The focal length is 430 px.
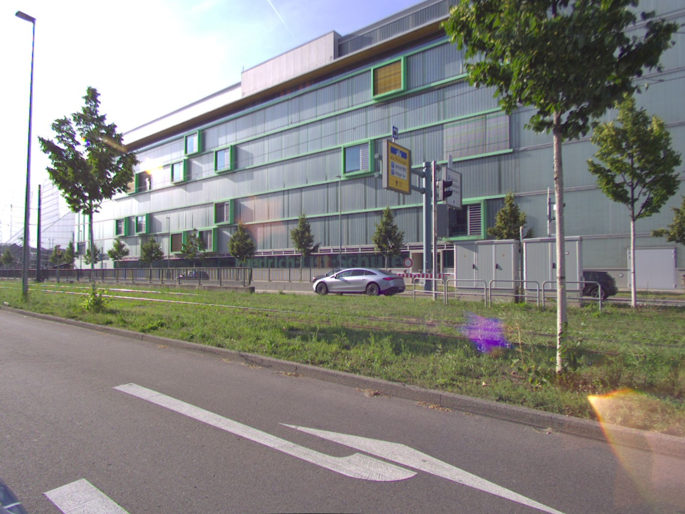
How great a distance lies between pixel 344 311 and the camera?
1347cm

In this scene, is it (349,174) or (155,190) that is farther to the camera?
(155,190)

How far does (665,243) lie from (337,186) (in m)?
28.7

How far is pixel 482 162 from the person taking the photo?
37507mm

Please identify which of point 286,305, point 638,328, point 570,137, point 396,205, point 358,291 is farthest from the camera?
point 396,205

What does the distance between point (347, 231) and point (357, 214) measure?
85.4 inches

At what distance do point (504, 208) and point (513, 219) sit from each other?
18.4 feet

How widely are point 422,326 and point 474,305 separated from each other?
4.92 meters

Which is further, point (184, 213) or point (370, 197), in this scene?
point (184, 213)

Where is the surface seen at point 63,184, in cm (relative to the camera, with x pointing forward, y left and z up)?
(1126, 766, 193)

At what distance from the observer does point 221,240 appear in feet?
193

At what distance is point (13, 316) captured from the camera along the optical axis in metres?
12.2

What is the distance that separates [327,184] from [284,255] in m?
10.2

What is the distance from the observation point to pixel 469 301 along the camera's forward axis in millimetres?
16147

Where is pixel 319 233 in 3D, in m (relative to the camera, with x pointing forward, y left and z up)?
(48.22, 2.66, 2.58)

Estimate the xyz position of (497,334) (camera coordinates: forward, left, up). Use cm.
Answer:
(907, -320, -156)

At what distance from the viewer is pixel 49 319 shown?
35.2 feet

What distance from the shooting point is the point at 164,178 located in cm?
6804

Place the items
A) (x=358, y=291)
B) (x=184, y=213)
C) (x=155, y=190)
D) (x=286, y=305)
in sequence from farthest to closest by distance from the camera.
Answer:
(x=155, y=190), (x=184, y=213), (x=358, y=291), (x=286, y=305)

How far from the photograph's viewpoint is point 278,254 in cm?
5210

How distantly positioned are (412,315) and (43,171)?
10859mm

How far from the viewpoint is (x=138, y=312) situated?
500 inches
